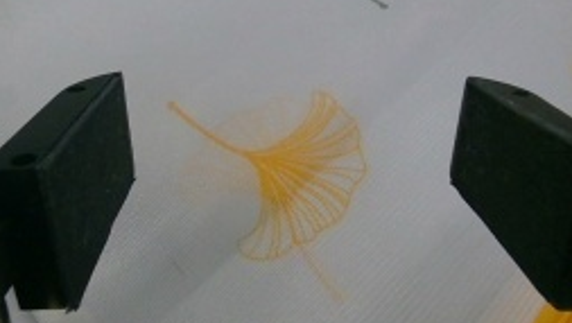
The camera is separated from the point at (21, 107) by 14.7 cm.
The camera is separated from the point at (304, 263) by 13.4 cm.
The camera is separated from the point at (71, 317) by 12.2 cm.
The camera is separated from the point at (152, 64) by 15.9 cm.
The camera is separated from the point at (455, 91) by 16.5 cm.
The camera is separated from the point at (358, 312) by 12.9 cm.
